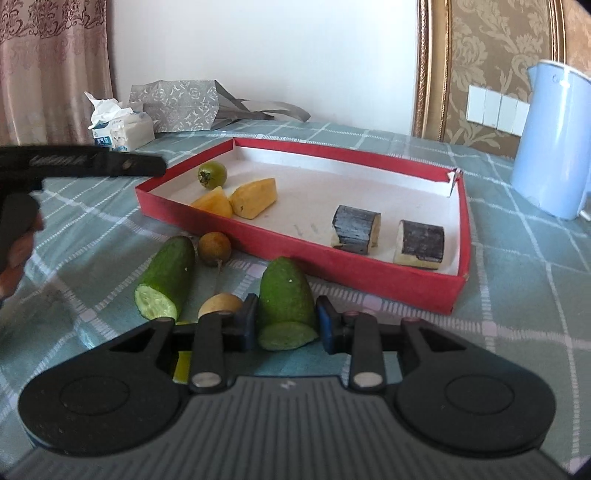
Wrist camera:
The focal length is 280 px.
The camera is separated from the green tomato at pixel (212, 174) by 30.0 centimeters.
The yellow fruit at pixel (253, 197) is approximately 3.0 centimeters in width.
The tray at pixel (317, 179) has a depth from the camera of 33.0 centimeters.
